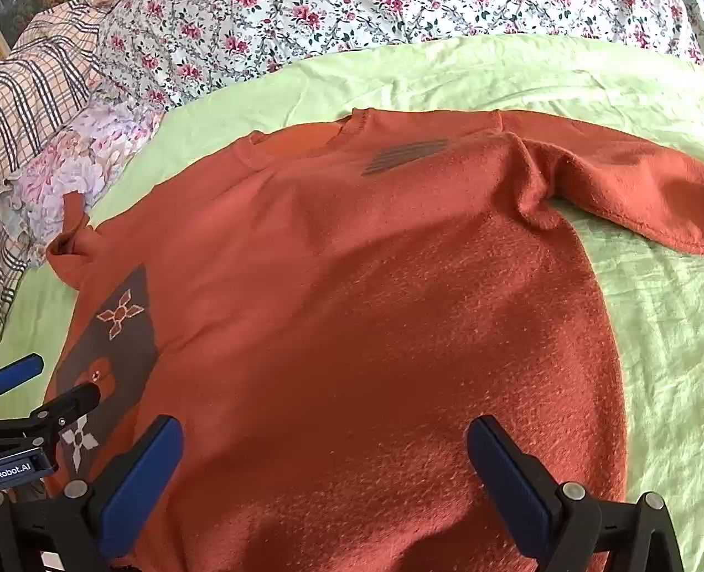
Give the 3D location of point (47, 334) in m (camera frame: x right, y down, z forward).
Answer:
(-0.387, 0.051, 0.303)

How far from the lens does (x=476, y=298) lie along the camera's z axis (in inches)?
6.43

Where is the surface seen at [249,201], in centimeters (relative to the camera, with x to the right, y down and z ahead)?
(-9.9, -8.5, 31.9)

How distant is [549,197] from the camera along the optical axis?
0.193 metres

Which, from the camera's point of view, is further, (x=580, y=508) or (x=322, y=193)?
(x=322, y=193)

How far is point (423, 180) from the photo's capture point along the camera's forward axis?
0.749 ft

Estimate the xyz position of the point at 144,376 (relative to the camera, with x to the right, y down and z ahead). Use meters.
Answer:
(-0.145, 0.061, 0.201)

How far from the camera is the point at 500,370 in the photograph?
0.130m

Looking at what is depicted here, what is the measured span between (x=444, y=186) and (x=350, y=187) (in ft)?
0.259

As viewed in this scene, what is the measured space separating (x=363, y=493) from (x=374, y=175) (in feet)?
0.736

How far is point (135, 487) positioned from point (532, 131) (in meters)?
0.351

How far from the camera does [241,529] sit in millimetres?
117

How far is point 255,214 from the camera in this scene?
11.95 inches

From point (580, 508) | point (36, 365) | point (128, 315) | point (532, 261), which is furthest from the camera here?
point (128, 315)

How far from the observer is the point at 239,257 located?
0.270 metres

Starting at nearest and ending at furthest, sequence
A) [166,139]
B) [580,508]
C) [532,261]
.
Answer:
[580,508], [532,261], [166,139]

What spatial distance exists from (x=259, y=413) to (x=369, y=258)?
119mm

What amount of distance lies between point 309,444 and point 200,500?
0.066 m

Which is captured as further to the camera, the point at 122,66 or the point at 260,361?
the point at 122,66

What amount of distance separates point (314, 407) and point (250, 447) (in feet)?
0.124

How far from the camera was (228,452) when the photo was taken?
0.147m

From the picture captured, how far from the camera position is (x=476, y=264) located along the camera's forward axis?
179 millimetres

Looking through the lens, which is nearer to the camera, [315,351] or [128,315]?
[315,351]
